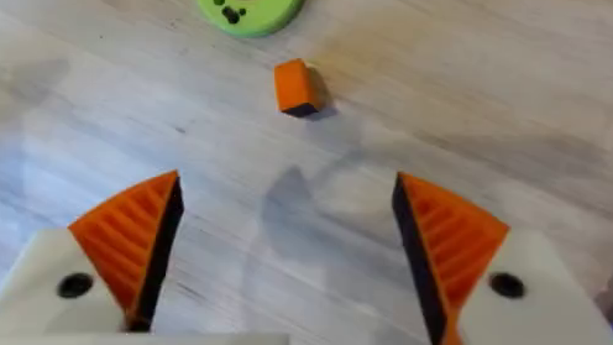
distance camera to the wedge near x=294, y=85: 29 cm.
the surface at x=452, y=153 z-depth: 36 cm.
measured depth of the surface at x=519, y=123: 35 cm.
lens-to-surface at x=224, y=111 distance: 38 cm.
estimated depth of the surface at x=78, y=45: 39 cm.
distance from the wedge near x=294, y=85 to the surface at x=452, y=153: 14 cm.
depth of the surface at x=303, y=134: 37 cm.
